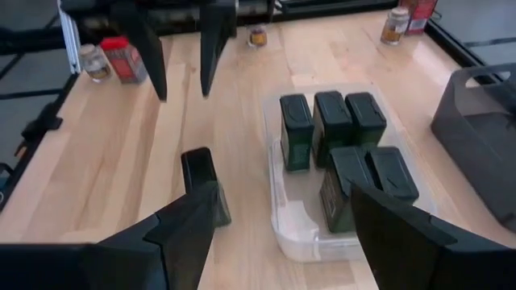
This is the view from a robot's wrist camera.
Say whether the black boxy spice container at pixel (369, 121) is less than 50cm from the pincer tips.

yes

